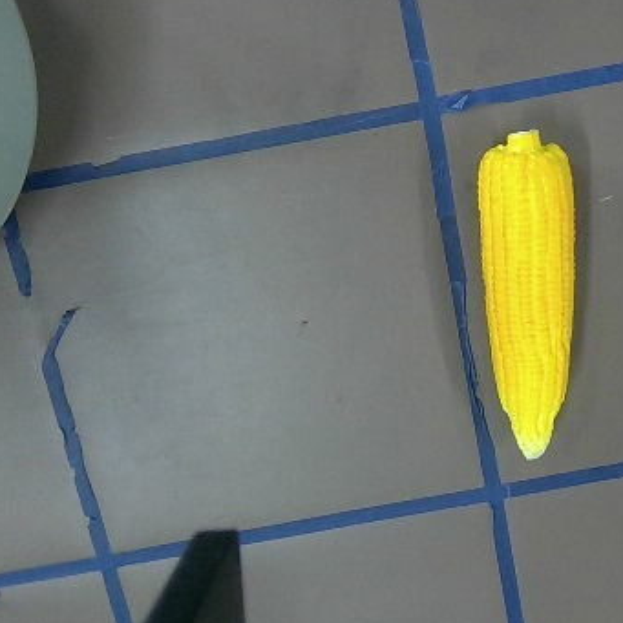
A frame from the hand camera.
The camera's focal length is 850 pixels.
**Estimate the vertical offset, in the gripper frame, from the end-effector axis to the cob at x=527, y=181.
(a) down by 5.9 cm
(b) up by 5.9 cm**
b

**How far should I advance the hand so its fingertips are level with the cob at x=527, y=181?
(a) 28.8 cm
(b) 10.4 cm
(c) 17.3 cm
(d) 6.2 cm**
a

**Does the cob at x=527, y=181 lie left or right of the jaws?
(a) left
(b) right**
b

